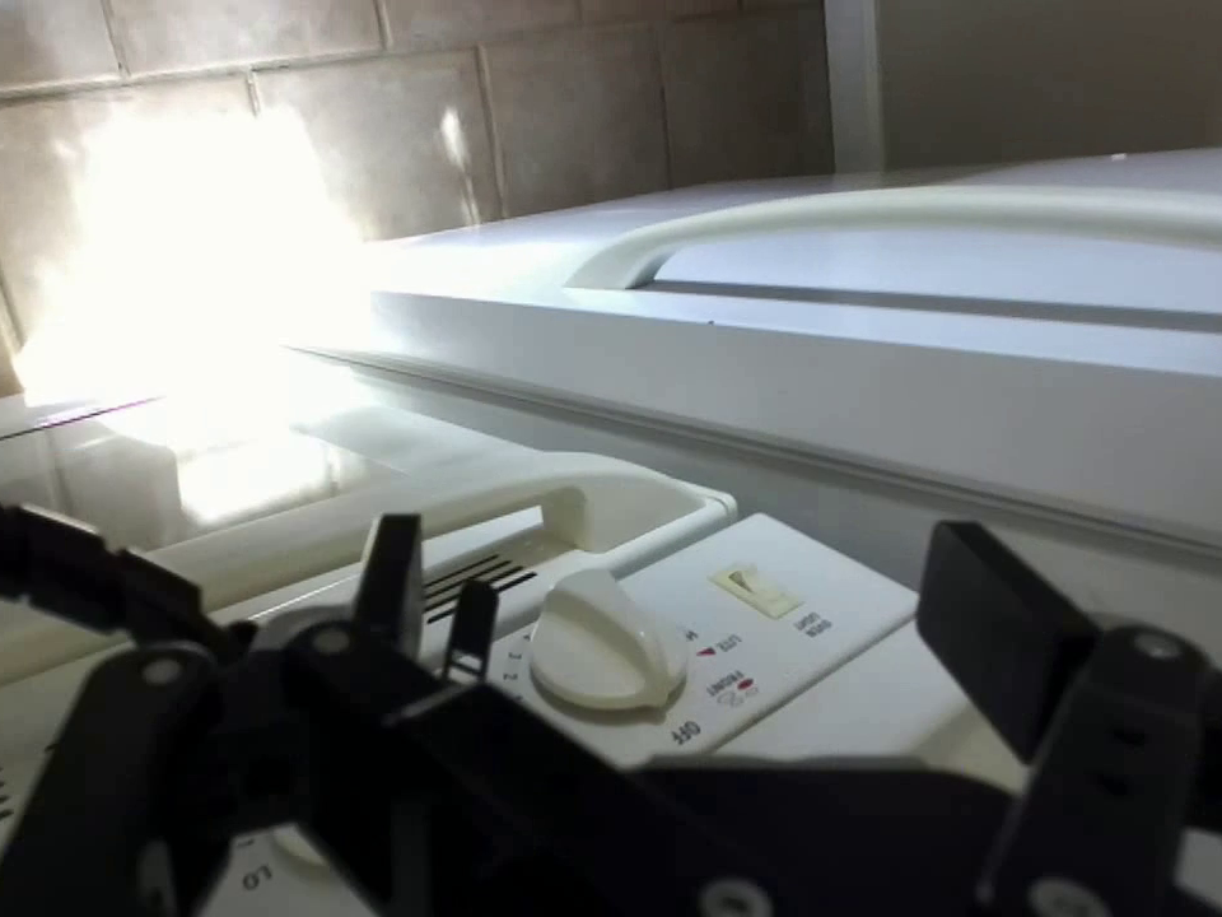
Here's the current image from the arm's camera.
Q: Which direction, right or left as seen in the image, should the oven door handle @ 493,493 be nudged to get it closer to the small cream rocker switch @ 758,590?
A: right
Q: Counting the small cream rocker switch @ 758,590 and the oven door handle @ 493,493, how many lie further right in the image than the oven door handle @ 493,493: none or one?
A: one
